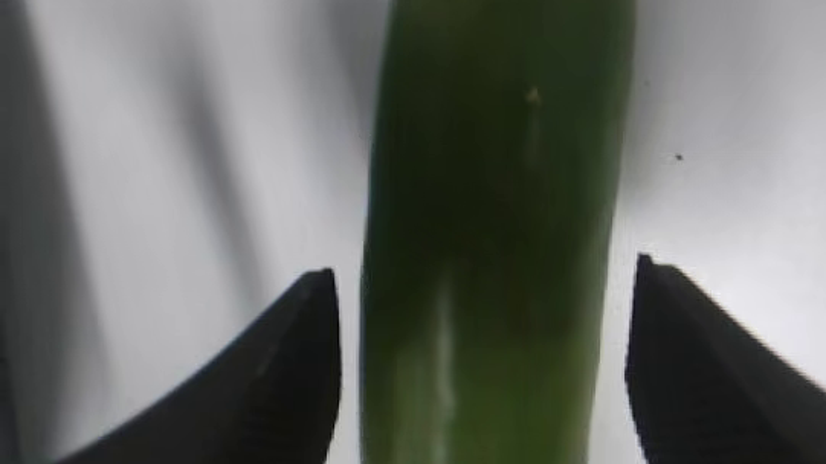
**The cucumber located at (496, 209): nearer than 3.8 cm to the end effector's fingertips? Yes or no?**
Yes

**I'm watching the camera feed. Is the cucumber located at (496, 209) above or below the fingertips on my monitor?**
Above

